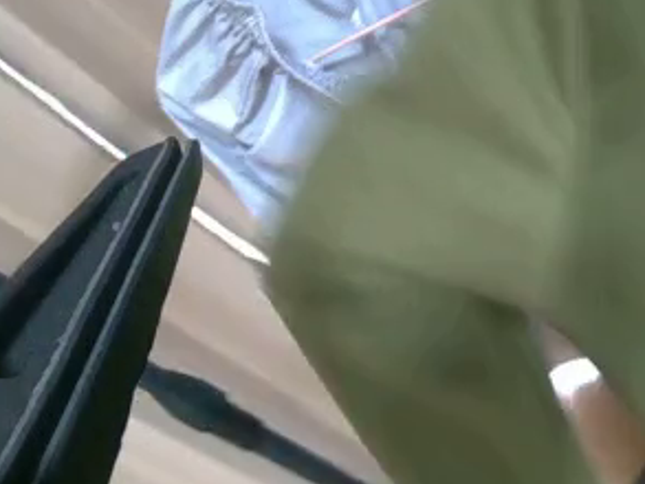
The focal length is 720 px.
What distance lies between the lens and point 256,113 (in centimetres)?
60.3

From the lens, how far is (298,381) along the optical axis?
1.000m

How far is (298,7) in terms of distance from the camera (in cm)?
55.3

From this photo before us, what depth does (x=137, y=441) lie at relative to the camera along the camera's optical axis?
0.869 meters

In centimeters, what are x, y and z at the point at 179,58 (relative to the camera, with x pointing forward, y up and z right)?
(59.0, 15.1, -11.5)

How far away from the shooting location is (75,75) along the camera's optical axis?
740mm

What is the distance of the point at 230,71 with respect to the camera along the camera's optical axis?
0.577m

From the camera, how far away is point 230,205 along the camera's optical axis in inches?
34.48

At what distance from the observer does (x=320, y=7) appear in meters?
0.556

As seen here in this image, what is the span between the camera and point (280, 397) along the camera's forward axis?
985mm
